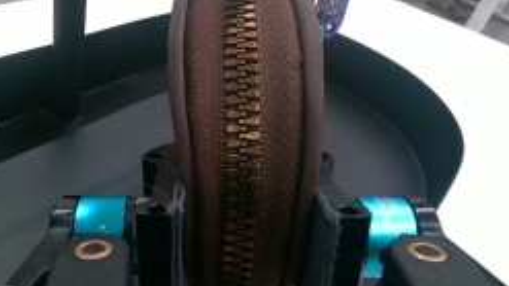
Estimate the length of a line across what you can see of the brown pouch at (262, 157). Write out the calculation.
True size: about 2.5 cm
Opposite edges: (180, 157), (318, 157)
Size in pixels = 318 - 180 = 138 px
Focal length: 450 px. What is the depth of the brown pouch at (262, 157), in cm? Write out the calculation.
Distance from the camera = focal length * true size / size in pixels = 450 * 2.5 / 138 = 8.2 cm
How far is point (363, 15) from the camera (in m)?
0.38
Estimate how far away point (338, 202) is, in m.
0.08
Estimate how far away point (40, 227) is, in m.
0.15
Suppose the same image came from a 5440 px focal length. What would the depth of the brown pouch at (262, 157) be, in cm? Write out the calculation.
Distance from the camera = focal length * true size / size in pixels = 5440 * 2.5 / 138 = 98.6 cm
